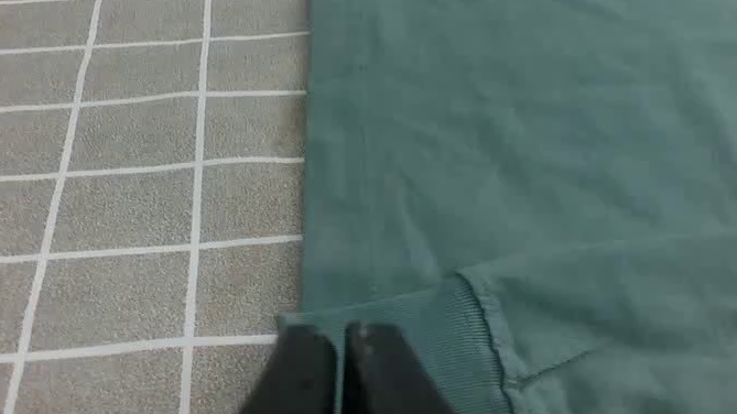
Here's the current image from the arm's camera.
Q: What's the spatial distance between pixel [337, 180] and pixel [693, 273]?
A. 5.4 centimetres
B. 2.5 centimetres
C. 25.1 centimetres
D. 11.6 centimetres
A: D. 11.6 centimetres
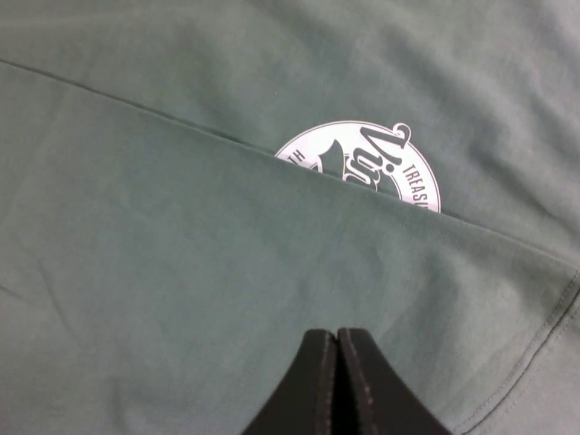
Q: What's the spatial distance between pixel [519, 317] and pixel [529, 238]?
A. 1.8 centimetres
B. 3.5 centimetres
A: B. 3.5 centimetres
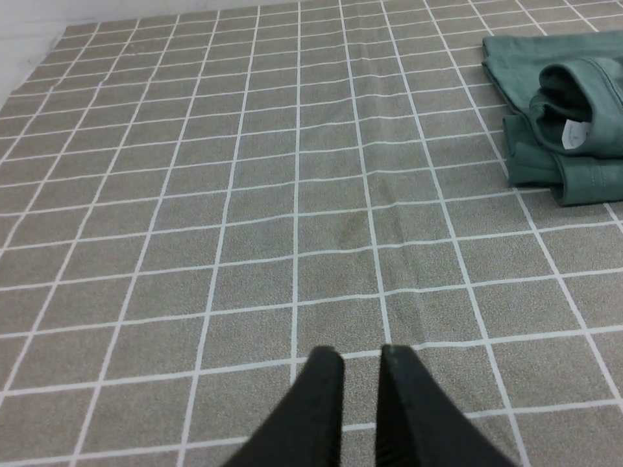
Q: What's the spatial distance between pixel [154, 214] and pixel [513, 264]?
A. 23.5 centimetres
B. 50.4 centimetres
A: A. 23.5 centimetres
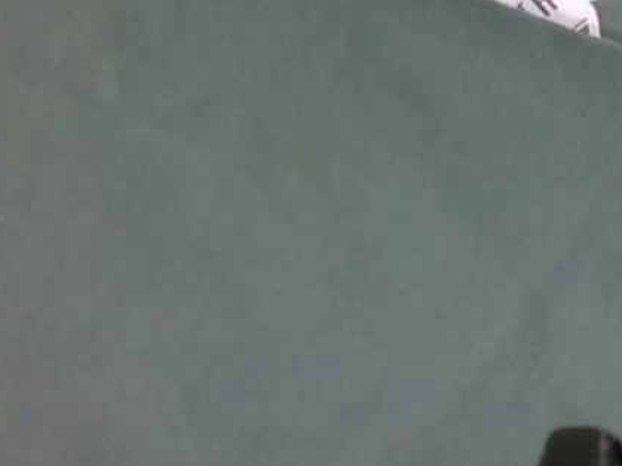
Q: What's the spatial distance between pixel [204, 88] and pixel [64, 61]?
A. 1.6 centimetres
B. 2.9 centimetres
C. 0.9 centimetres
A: B. 2.9 centimetres
